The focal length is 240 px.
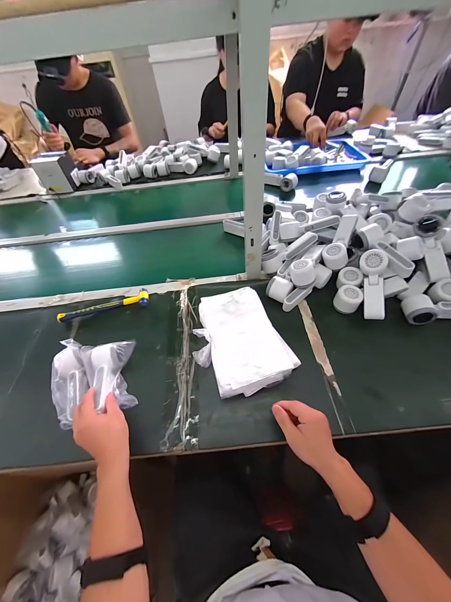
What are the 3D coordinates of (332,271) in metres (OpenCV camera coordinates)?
(0.288, -0.078, 0.636)

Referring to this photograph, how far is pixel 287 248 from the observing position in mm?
679

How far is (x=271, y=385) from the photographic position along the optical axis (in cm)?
48.4

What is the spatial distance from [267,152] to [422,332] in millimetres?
1030

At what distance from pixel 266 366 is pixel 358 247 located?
42.6cm

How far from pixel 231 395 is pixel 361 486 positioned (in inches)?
9.71

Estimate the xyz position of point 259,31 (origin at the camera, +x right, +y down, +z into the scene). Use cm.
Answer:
(4.5, -35.6, 31.3)

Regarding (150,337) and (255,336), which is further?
(150,337)

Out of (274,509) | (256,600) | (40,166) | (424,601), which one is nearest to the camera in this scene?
(424,601)

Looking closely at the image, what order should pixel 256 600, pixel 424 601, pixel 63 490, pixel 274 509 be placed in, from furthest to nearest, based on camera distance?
1. pixel 274 509
2. pixel 63 490
3. pixel 256 600
4. pixel 424 601

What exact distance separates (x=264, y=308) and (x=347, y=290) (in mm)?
215

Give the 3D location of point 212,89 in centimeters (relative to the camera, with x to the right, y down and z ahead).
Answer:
(-7.1, -116.5, 130.9)

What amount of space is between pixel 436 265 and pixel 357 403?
420 millimetres

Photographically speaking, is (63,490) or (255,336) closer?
(255,336)

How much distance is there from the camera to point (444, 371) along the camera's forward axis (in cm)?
52.0

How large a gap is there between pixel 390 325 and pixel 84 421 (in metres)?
0.710

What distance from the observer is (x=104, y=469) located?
38.0 cm

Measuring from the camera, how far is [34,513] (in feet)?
2.288

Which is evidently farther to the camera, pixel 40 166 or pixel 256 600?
pixel 40 166

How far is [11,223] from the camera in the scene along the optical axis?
1541mm

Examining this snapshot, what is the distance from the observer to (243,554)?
1.515 feet

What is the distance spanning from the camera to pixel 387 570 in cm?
31.5

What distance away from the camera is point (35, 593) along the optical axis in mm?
624
